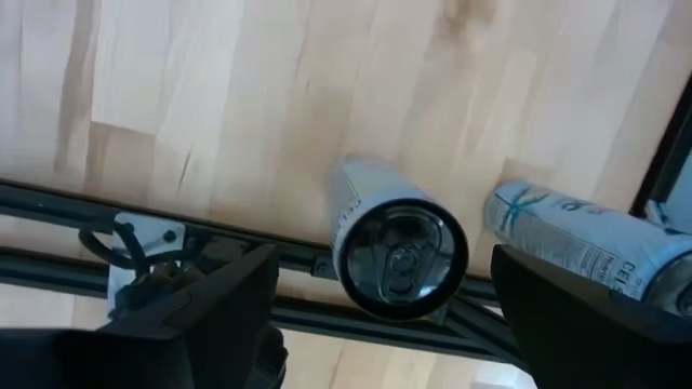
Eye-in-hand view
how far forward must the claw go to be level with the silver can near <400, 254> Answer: 3.5 cm.
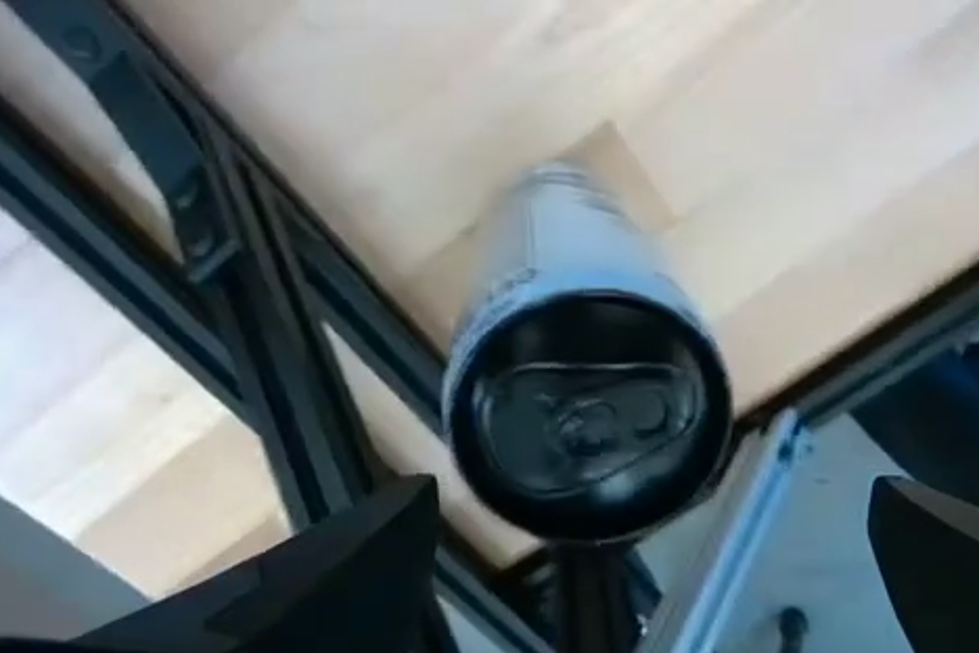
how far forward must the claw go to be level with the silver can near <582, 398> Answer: 2.6 cm.
